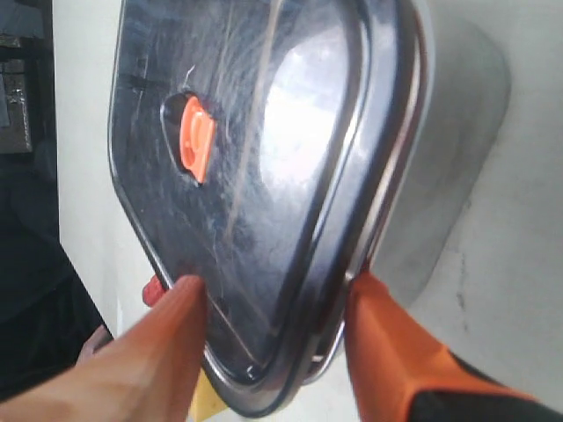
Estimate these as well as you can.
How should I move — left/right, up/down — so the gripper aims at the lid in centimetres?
left by 0.5 cm, up by 5.0 cm
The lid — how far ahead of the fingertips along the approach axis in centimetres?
2.7 cm
